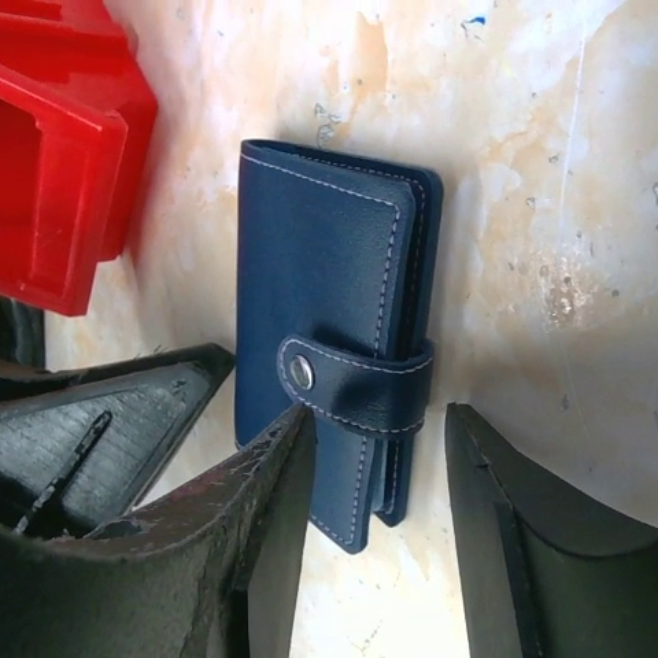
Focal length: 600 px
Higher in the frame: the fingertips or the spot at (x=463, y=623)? The fingertips
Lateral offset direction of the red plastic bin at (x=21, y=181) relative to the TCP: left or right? Left
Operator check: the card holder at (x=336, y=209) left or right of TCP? Left
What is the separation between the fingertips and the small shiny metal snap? 2.8cm
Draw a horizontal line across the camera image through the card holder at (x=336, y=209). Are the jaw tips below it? Yes
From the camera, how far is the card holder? 14.7cm
